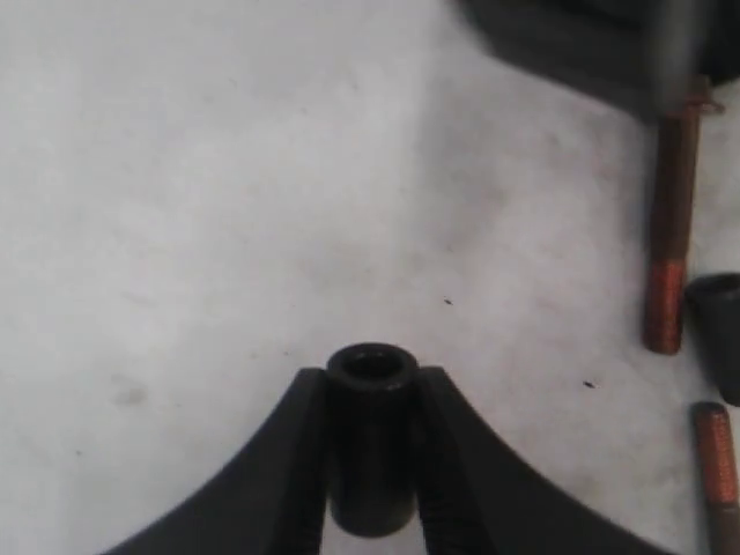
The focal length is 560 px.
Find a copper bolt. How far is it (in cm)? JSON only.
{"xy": [679, 130], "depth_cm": 15.3}
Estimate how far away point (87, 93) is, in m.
0.150
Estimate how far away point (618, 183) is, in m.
0.161
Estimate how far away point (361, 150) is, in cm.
15.6
